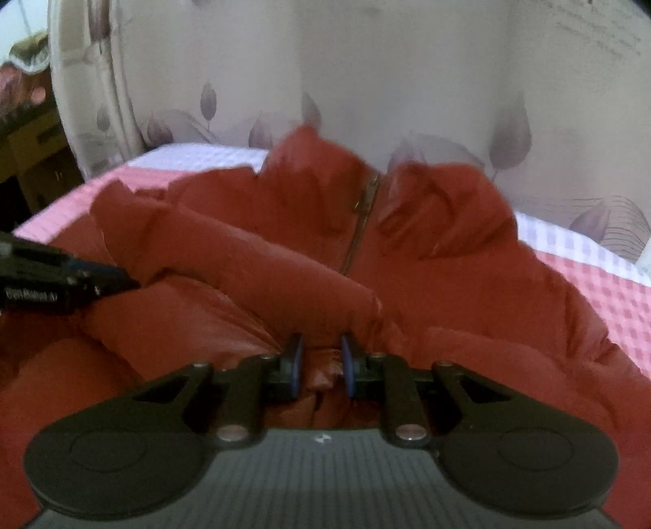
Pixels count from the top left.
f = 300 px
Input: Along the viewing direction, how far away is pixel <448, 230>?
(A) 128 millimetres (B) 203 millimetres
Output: (B) 203 millimetres
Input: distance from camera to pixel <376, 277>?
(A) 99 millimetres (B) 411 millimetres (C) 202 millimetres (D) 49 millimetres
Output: (C) 202 millimetres
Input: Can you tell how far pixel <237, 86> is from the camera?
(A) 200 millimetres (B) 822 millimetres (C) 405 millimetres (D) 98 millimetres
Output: (C) 405 millimetres
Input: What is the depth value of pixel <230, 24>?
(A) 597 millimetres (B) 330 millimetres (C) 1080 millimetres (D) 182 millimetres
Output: (B) 330 millimetres
